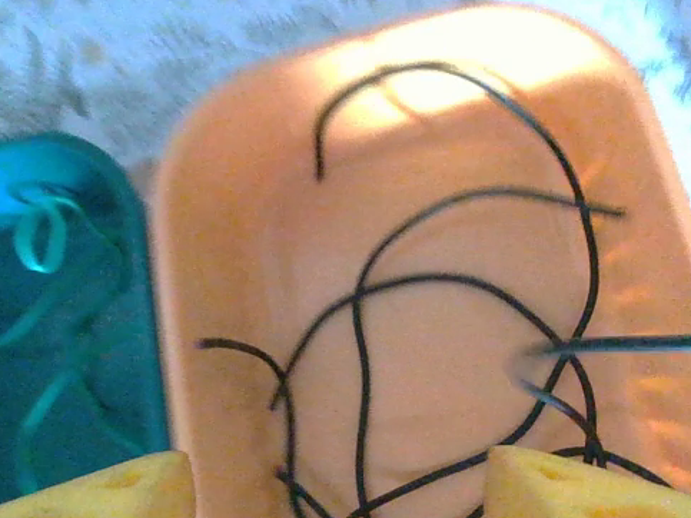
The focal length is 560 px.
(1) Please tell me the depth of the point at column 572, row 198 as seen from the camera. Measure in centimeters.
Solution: 22.2 cm
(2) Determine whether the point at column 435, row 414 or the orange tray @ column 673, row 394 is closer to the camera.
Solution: the orange tray @ column 673, row 394
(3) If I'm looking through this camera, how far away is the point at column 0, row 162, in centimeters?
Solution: 21.6 cm
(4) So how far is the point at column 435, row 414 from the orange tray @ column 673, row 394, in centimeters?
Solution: 8.2 cm
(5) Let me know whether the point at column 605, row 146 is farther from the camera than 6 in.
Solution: yes
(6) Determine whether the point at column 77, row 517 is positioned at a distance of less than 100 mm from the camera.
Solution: yes
